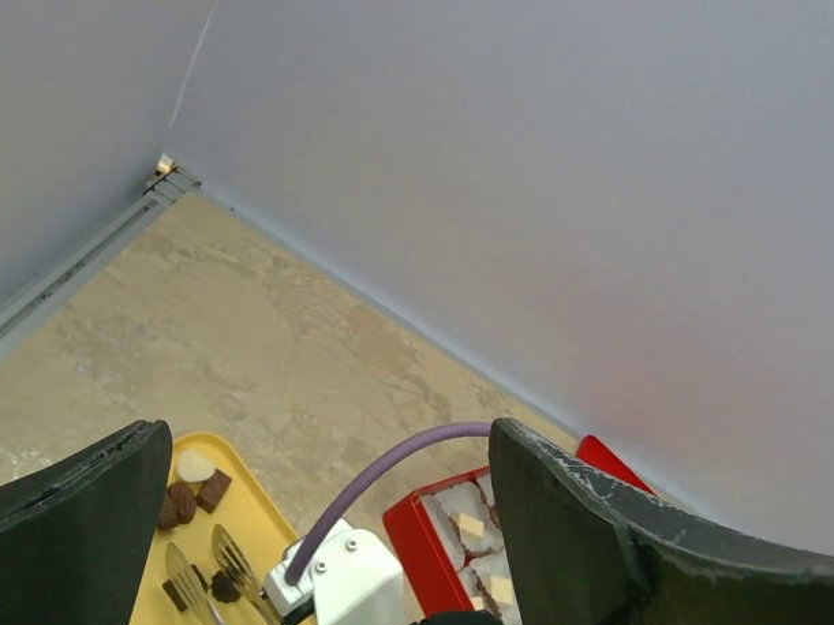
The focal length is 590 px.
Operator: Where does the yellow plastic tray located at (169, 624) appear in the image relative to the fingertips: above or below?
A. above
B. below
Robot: B
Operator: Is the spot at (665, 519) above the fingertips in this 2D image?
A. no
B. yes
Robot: A
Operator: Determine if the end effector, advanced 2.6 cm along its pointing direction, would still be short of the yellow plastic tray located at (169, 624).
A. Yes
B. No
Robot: A
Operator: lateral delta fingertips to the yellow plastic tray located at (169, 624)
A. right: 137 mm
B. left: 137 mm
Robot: B
